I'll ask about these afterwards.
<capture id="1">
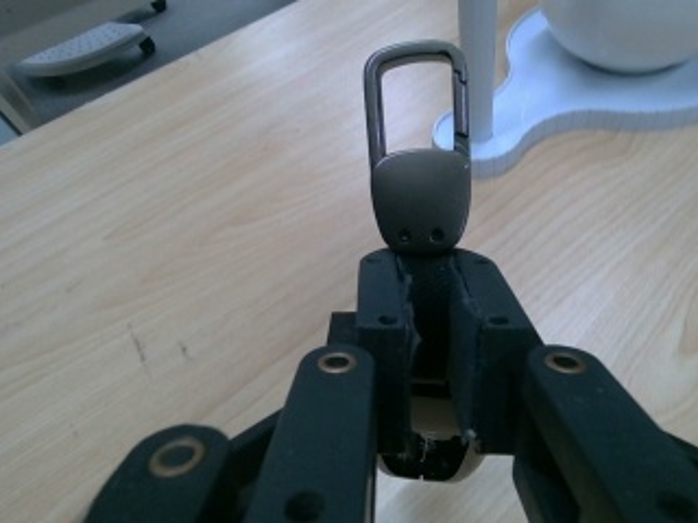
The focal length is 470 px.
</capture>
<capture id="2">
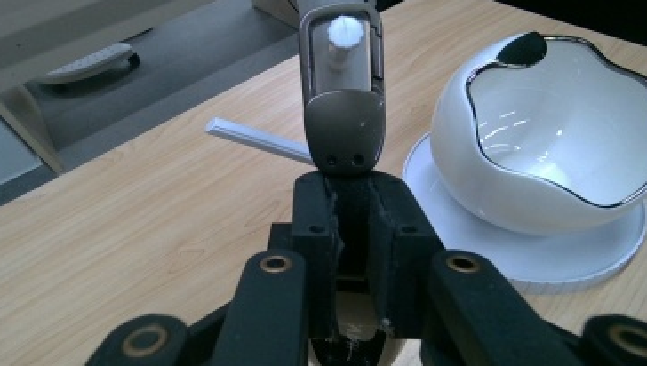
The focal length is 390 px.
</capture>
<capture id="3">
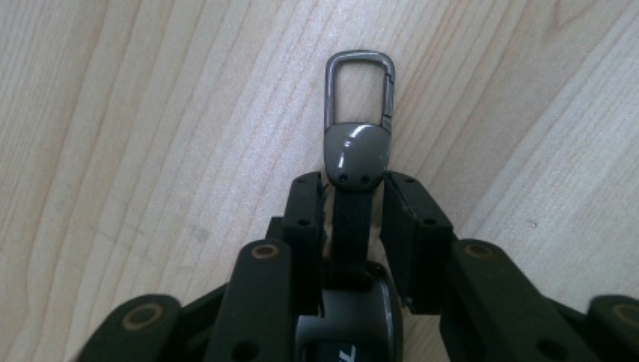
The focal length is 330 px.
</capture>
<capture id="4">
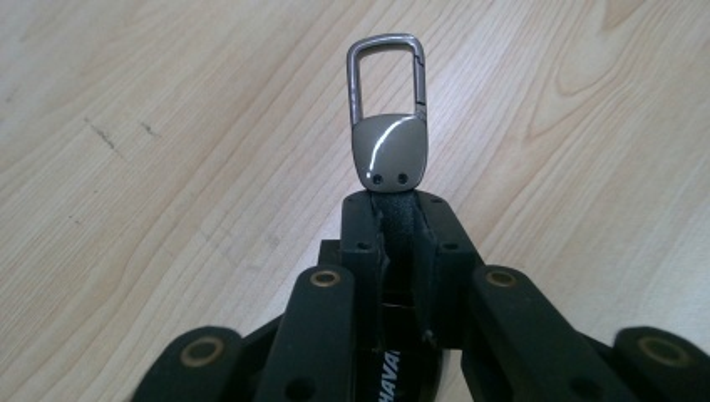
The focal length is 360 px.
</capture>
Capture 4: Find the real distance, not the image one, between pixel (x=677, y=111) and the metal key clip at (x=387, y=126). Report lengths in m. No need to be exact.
0.15
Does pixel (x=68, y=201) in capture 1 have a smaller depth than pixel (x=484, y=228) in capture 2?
Nope.
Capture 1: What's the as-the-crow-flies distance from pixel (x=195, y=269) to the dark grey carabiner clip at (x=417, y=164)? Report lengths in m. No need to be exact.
0.22
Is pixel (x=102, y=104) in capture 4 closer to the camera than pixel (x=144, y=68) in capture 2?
Yep.
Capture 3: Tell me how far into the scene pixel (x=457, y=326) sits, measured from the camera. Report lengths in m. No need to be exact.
0.07
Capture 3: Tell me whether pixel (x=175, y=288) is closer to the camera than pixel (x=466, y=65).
Nope.
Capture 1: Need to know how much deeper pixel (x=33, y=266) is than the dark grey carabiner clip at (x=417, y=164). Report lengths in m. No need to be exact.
0.21
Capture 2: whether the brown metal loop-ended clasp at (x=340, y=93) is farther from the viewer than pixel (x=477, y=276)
Yep.
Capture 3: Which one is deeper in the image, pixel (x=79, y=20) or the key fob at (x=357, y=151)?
pixel (x=79, y=20)
